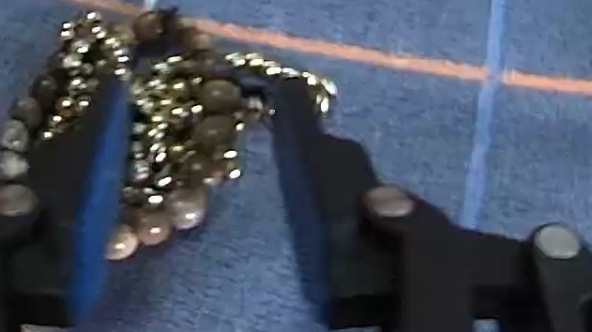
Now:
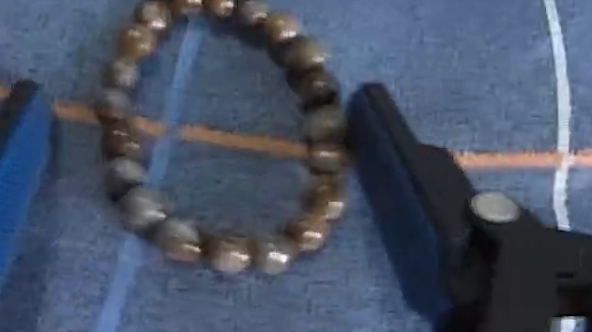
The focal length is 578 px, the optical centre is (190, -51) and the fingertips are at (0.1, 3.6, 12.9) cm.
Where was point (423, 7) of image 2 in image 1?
out of view
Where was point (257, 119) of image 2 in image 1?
[561, 63]
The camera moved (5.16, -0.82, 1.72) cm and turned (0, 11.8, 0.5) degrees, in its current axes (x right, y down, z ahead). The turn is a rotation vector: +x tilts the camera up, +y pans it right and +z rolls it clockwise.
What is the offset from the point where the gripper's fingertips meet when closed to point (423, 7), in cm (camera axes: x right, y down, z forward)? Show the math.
Match in image 1: out of view, so can't triangulate
Estimated depth ≈ 13.6 cm
Right of the camera ≈ 5.9 cm
Down from the camera ≈ 1.4 cm
From the fingertips = (right, down, depth) - fingertips = (5.9, 1.4, 13.6) - (0.1, 3.6, 12.9) = (5.8, -2.2, 0.7) cm
Between the fingers? no
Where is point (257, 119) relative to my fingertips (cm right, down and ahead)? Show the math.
Match in image 1: (561, 63)
Lens distortion: too large to triangulate
Estimated depth ≈ 12.0 cm
Right of the camera ≈ 1.5 cm
Down from the camera ≈ 3.7 cm
From the fingertips = (right, down, depth) - fingertips = (1.5, 3.7, 12.0) - (0.1, 3.6, 12.9) = (1.4, 0.1, -0.9) cm
Between the fingers? yes
